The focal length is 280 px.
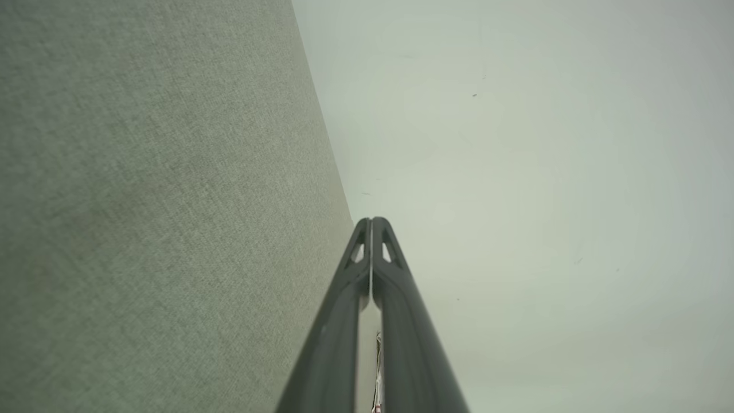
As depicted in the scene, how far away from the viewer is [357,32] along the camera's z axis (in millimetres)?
428
